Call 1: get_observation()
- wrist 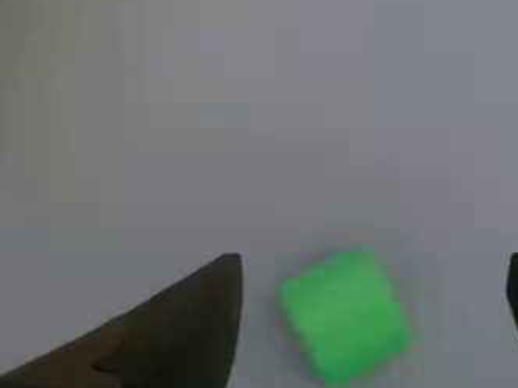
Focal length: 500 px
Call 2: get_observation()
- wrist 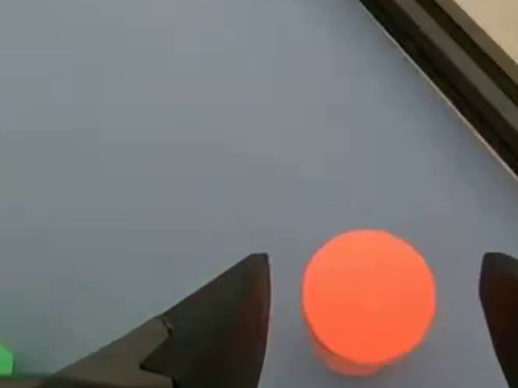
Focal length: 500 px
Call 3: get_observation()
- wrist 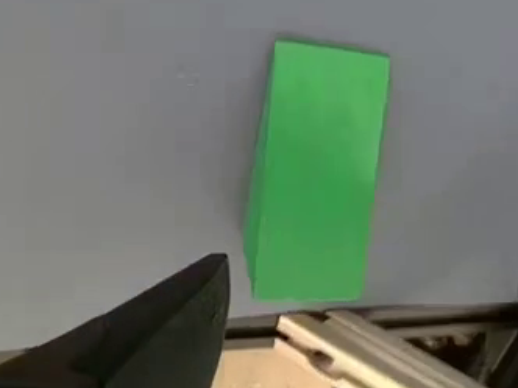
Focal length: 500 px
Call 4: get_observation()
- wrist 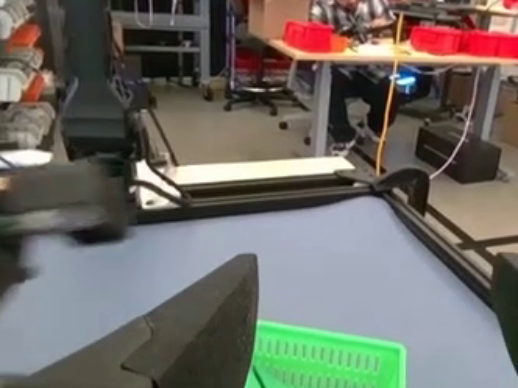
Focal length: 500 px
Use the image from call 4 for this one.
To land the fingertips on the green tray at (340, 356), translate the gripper zero centimetres left, twenty centimetres down and twenty-one centimetres forward.
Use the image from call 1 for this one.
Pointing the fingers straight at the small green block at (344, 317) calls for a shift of one centimetre left and three centimetres down.
